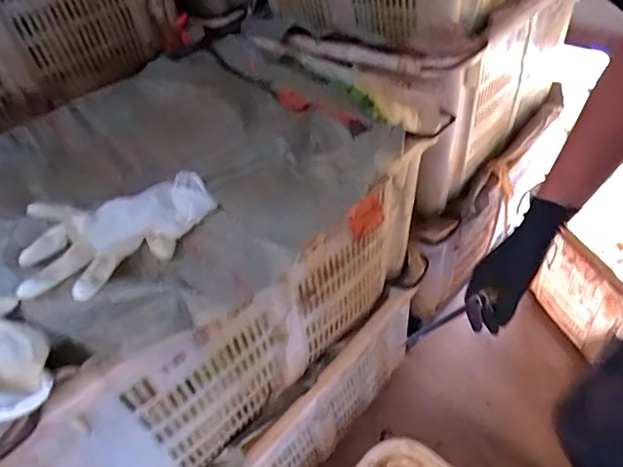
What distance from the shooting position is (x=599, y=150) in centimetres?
45.1

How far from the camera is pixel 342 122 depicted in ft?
2.165

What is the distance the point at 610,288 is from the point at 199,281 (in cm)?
99.6

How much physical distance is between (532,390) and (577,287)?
31.5 cm

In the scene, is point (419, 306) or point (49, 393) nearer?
point (49, 393)

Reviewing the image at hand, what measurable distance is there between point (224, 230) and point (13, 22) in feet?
1.722

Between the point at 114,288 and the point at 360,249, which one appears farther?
the point at 360,249

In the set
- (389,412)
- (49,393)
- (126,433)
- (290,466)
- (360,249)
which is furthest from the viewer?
(389,412)

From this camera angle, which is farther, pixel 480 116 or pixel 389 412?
pixel 389 412

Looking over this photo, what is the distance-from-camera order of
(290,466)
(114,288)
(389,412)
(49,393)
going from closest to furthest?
(49,393) < (114,288) < (290,466) < (389,412)

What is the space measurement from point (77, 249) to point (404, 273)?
1.884 ft

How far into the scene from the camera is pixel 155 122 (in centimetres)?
78.8

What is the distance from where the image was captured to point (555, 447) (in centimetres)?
111.3

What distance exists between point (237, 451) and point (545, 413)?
0.910 meters

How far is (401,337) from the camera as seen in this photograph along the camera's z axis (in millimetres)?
1016

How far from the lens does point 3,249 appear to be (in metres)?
0.511

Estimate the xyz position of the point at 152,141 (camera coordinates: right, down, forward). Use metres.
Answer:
(-0.261, -0.152, 0.776)

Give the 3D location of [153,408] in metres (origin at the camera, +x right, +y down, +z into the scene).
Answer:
(-0.167, 0.185, 0.495)

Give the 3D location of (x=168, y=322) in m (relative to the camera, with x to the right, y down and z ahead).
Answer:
(-0.128, 0.080, 0.419)

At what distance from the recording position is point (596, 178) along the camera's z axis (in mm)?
459

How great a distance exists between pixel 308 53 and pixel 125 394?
64.2 cm

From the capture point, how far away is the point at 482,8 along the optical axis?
73.7 cm

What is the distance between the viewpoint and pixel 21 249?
19.98 inches
